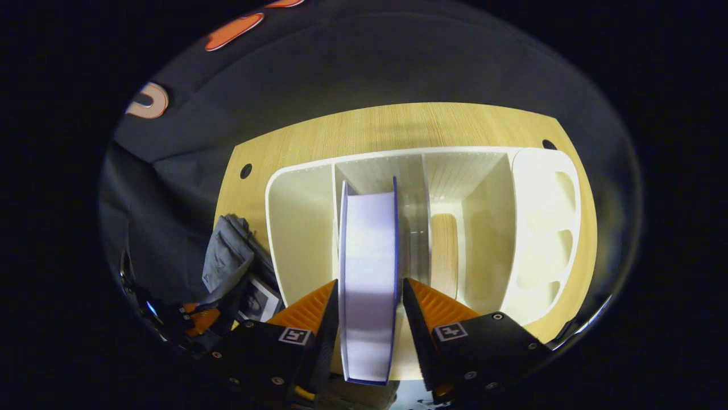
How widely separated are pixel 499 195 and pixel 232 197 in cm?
60.7

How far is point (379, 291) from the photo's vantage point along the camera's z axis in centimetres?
12.4

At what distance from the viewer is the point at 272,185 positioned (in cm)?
16.9

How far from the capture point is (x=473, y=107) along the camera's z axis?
0.304 metres

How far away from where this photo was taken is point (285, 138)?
42.4cm

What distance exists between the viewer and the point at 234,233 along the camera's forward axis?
0.357 meters

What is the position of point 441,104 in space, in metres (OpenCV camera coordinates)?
(0.175, -0.273, 0.325)

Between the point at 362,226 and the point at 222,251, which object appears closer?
the point at 362,226

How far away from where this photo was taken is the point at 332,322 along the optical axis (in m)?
0.095

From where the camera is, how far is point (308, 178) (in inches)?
6.95

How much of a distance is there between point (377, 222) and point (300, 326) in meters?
0.100

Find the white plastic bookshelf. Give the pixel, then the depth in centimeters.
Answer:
[301, 227], 23.6 centimeters

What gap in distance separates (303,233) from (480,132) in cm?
39.8

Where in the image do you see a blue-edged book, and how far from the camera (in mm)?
[368, 256], 135 mm

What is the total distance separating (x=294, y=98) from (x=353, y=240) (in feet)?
1.217

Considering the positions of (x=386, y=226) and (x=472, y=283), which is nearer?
(x=386, y=226)

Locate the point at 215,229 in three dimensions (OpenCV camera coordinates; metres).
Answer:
(-0.425, 0.062, 0.384)

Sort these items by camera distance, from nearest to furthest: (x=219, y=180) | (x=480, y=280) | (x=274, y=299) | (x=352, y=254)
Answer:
1. (x=352, y=254)
2. (x=480, y=280)
3. (x=274, y=299)
4. (x=219, y=180)

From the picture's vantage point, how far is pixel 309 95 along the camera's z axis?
303 millimetres
